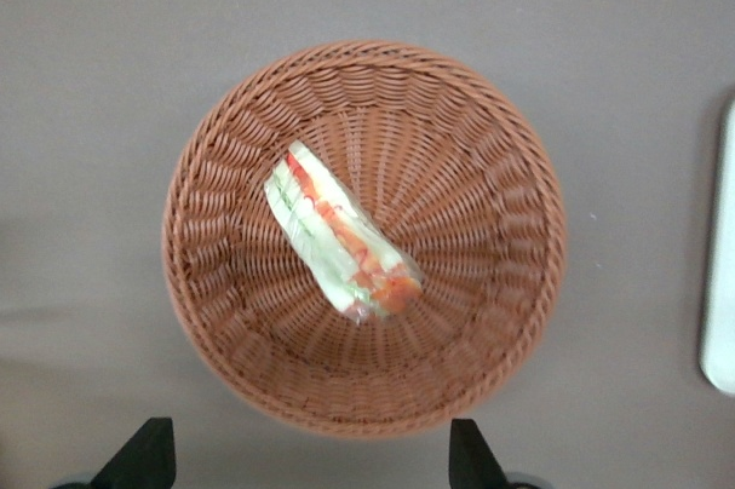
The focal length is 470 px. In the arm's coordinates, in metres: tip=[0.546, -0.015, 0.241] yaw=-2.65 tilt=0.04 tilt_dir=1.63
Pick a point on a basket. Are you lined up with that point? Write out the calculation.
Basket: at (222, 331)
Spot straight below the gripper: (339, 279)
Gap right in the picture ≈ -0.093 m
Gap up in the picture ≈ -0.033 m
Picture right, in the arm's axes = (cos(yaw), sin(yaw)) = (cos(-2.65), sin(-2.65)) = (-0.882, -0.472)
Picture up, in the arm's axes = (-sin(yaw), cos(yaw)) = (0.472, -0.882)
Move = gap right × picture right + gap up × picture up = -0.093 × (-0.882, -0.472) + (-0.033) × (0.472, -0.882) = (0.066, 0.073) m
Target = tip + move = (0.546, -0.015) + (0.066, 0.073) = (0.612, 0.058) m
Distance to move = √(0.066² + 0.073²) = 0.098 m
Lined up (within 0.02 m)? 0.098 ≥ 0.02, so no
